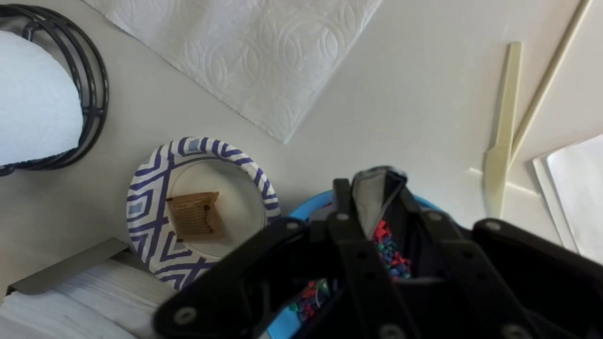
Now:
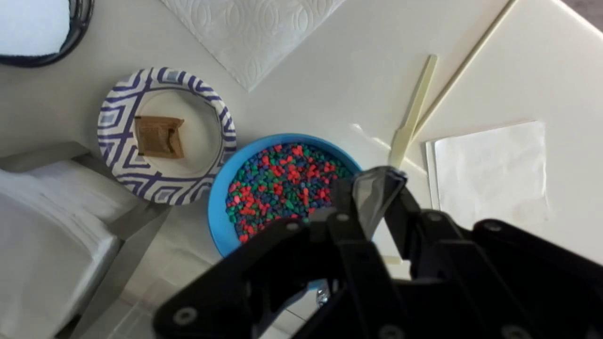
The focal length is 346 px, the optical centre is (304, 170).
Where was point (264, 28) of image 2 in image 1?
[288, 67]
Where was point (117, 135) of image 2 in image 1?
[150, 224]
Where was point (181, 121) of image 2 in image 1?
[215, 195]
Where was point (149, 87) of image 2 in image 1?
[173, 164]
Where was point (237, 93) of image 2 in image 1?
[273, 149]
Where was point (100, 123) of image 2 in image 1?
[128, 215]
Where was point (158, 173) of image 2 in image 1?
[201, 259]
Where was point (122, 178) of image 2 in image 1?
[161, 274]
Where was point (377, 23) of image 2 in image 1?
[427, 24]
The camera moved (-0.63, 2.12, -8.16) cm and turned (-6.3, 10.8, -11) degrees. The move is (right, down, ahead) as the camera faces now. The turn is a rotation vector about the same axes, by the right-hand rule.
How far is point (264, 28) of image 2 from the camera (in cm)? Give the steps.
In image 1: (288, 67)
Lens distortion: small
Without the rotation = (288, 67) rotated by (6.3, -10.8, 11) degrees = (245, 14)
Shift in x = 245 − 264 = -19 px
Pixels from centre = 245 − 304 = -59 px
Depth = (focal length × move right − pixels from centre × move ahead) ÷ shift = (346 × (-0.63) − (-59) × (-8.16)) ÷ (-19) = (-217.98 − 481.44) ÷ (-19) = -699.42 ÷ (-19) = 36.8 cm
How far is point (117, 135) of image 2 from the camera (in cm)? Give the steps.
In image 1: (150, 224)
Lens distortion: small
Without the rotation = (150, 224) rotated by (6.3, -10.8, 11) degrees = (60, 149)
Shift in x = 60 − 117 = -57 px
Pixels from centre = 60 − 304 = -244 px
Depth = (focal length × move right − pixels from centre × move ahead) ÷ shift = (346 × (-0.63) − (-244) × (-8.16)) ÷ (-57) = (-217.98 − 1991.04) ÷ (-57) = -2209.02 ÷ (-57) = 38.8 cm
